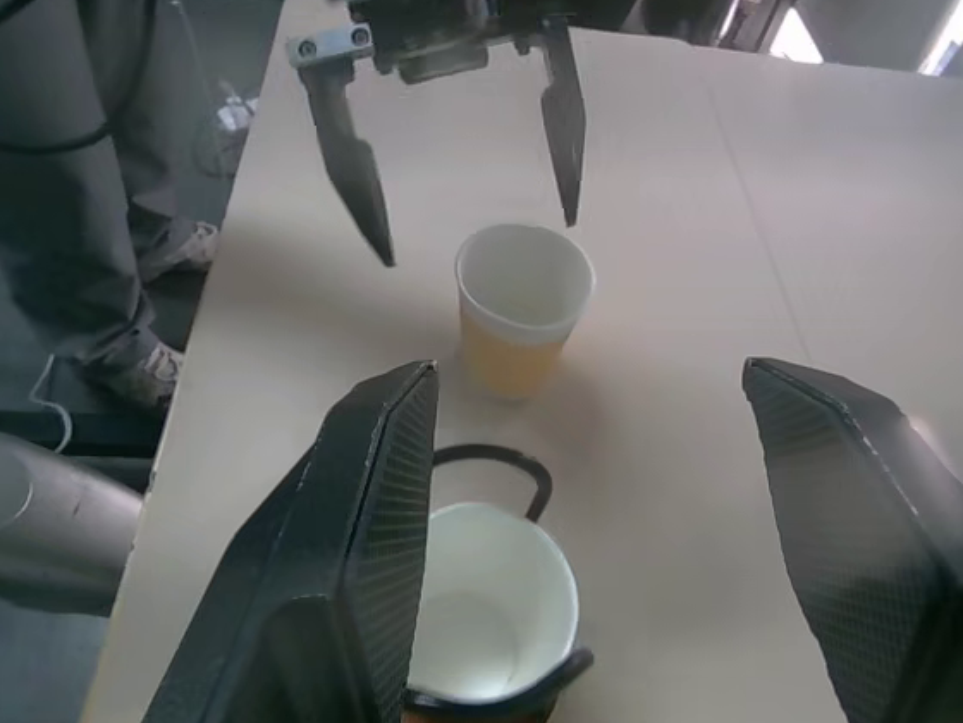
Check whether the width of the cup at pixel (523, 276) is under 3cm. No.
